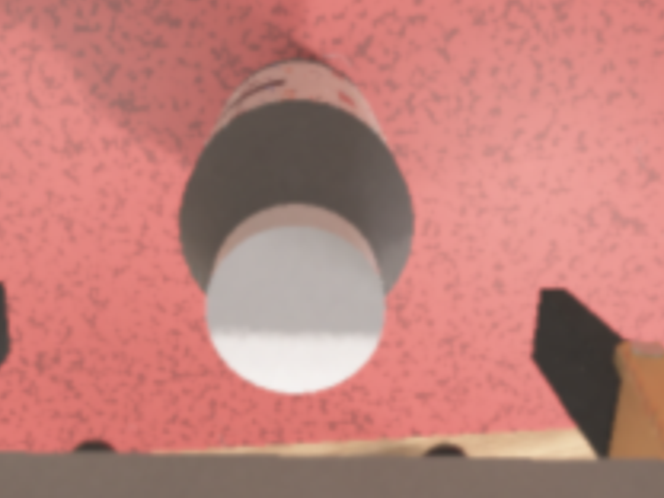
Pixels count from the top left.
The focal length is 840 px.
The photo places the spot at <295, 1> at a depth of 27.4 centimeters.
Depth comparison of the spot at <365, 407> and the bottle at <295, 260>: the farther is the spot at <365, 407>.
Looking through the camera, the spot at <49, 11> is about 27.1 centimeters away.
